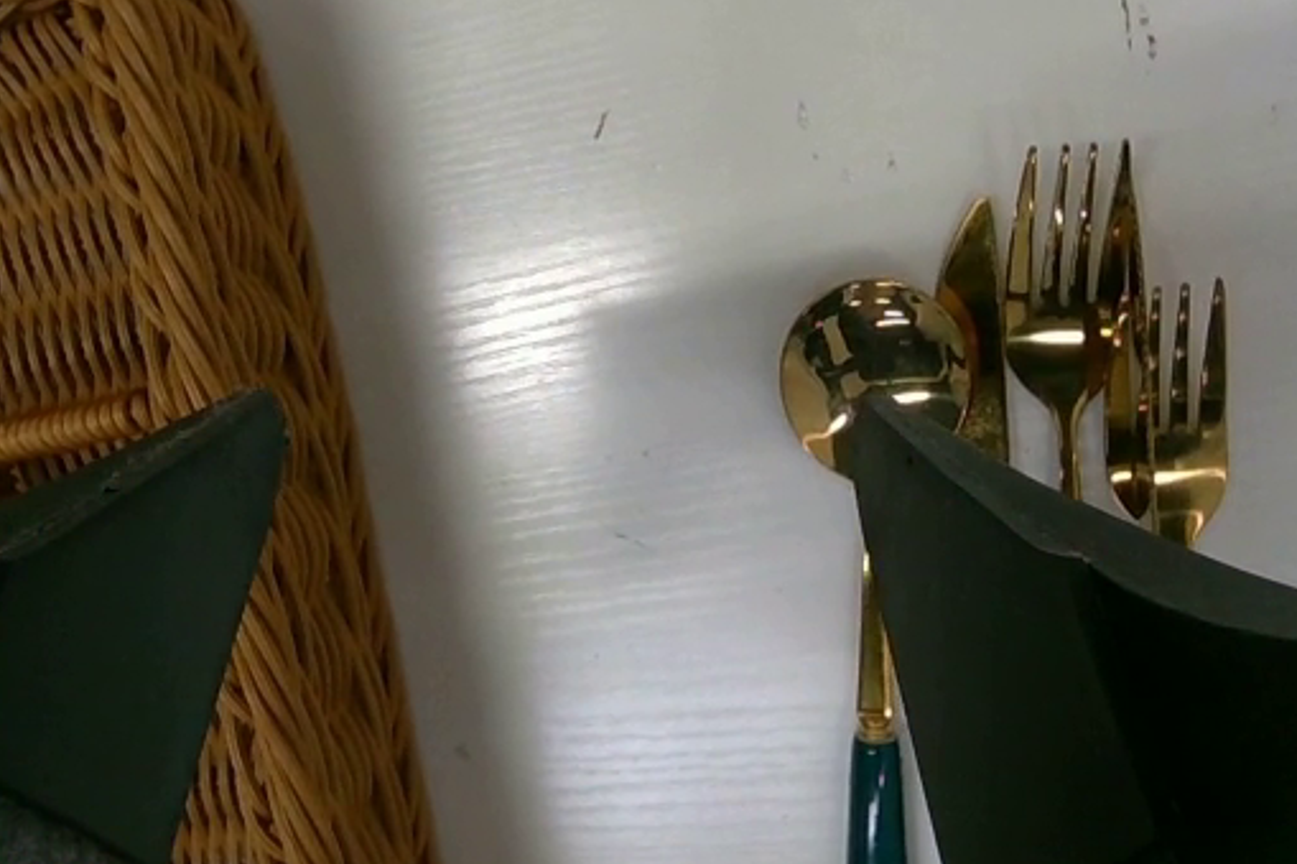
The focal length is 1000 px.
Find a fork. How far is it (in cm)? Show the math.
Pixel: (1056, 327)
Edges: (1004, 327), (1106, 319)
Size in the image = sqrt((1106 - 1004)^2 + (327 - 319)^2) = 102 px
Real size ≈ 2.0 cm
Depth = focal length * real size / size in the image = 1000 * 2.0 / 102 = 19.6 cm
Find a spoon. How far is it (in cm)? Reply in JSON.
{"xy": [880, 335], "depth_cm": 19.4}
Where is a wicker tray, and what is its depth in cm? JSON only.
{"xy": [36, 243], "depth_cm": 26.5}
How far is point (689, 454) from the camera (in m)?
0.235
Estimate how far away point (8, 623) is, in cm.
8.2
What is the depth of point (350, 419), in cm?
25.2
